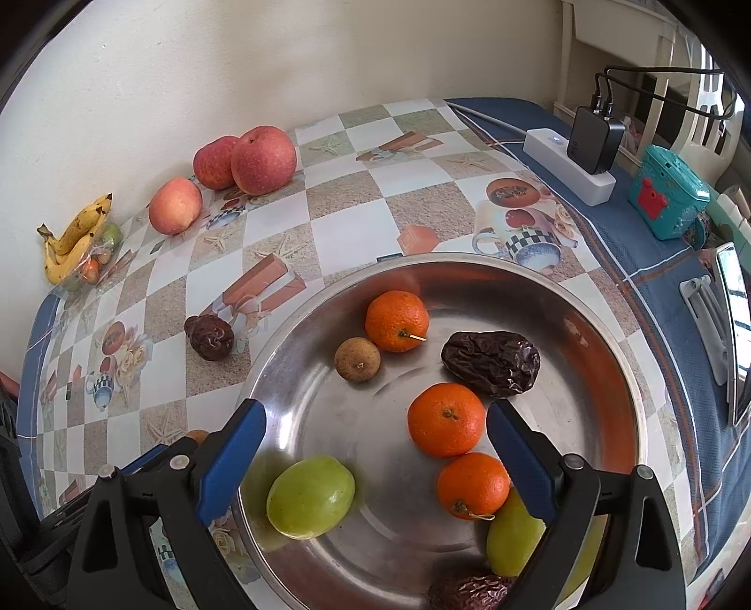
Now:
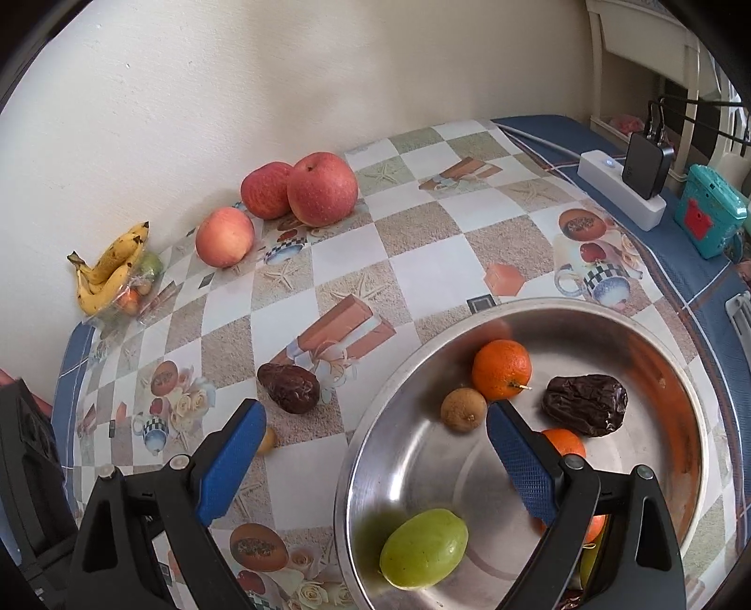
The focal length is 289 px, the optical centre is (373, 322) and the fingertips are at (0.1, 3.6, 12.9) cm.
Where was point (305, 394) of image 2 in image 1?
[217, 340]
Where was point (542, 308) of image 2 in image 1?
[444, 261]
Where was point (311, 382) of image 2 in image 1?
[224, 330]
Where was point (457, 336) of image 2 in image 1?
[351, 285]
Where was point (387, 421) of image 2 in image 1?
[279, 365]
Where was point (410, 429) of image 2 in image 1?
[305, 377]
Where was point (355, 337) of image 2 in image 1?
[270, 292]
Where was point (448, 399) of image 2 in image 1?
[341, 348]
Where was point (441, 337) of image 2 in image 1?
[336, 286]
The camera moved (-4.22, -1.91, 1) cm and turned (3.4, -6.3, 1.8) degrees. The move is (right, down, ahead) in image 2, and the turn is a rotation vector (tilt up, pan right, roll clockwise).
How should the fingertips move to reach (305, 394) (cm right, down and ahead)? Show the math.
Same point in image 1: (217, 340)
Lens distortion: too large to triangulate
Estimated depth ≈ 17.3 cm
Right of the camera ≈ -4.3 cm
Down from the camera ≈ 4.5 cm
Offset = (right, down, depth) - fingertips = (-4.3, 4.5, 17.3) - (0.1, 3.6, 12.9) = (-4.4, 0.9, 4.4) cm
Would closing now pinch that exact spot? no
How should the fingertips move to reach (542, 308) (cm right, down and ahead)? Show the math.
Same point in image 1: (444, 261)
Lens distortion: too large to triangulate
Estimated depth ≈ 15.0 cm
Right of the camera ≈ 10.0 cm
Down from the camera ≈ -0.9 cm
Offset = (right, down, depth) - fingertips = (10.0, -0.9, 15.0) - (0.1, 3.6, 12.9) = (9.9, -4.5, 2.1) cm
Would closing now pinch that exact spot? no
